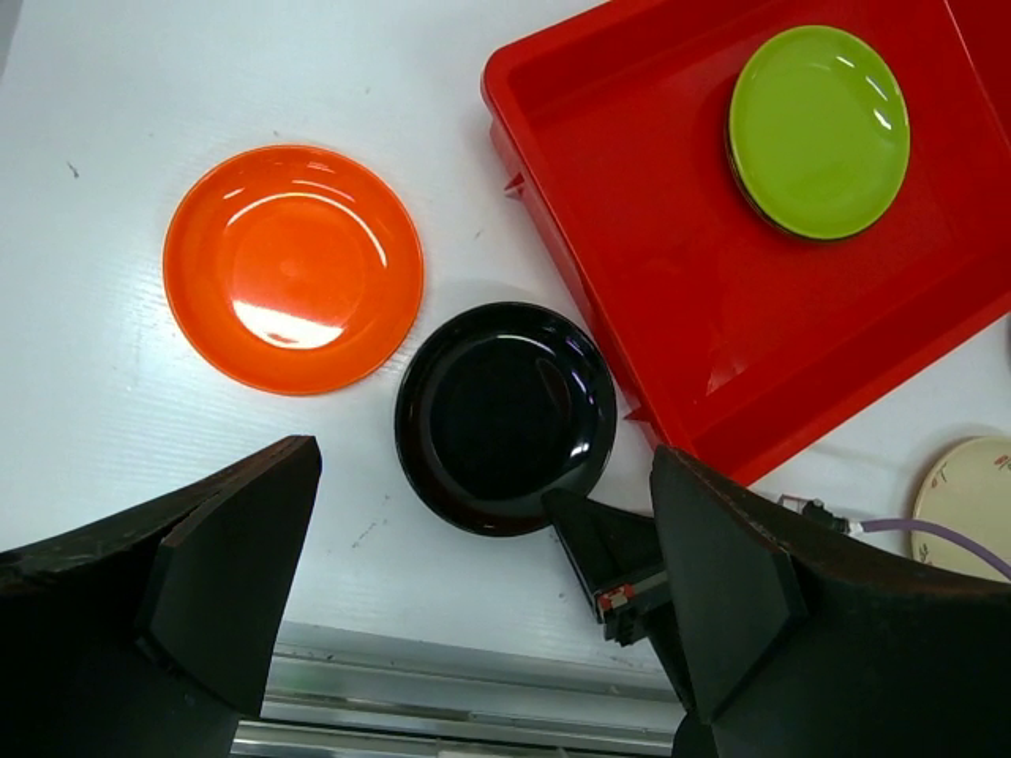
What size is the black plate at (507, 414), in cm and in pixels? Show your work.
Physical span ≈ 14.8 cm
Edge pixels: (505, 303), (505, 534)
Apparent span = 534 - 303 = 231 px
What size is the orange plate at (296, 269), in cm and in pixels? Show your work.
Physical span ≈ 15.0 cm
Edge pixels: (165, 270), (422, 270)
Apparent span = 422 - 165 = 257 px
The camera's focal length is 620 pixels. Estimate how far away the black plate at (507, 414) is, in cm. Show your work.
Distance = focal length · physical span / apparent span = 620 · 14.8 / 231 = 39.7 cm
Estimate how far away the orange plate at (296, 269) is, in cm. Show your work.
Distance = focal length · physical span / apparent span = 620 · 15.0 / 257 = 36.2 cm
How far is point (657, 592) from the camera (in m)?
0.34
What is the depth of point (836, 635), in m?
0.07
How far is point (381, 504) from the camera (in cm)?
39.8
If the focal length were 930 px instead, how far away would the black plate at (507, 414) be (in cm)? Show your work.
Distance = focal length · physical span / apparent span = 930 · 14.8 / 231 = 59.6 cm
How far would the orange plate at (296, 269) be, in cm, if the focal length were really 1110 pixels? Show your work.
Distance = focal length · physical span / apparent span = 1110 · 15.0 / 257 = 64.8 cm
